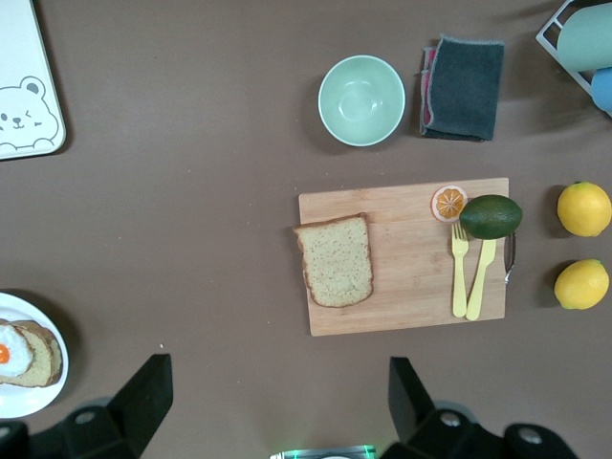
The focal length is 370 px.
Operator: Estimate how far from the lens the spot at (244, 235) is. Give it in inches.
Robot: Approximately 23.5 inches
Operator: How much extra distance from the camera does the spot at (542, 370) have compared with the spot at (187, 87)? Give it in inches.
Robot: Approximately 4.1 inches
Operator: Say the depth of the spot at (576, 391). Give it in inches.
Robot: Approximately 26.1 inches
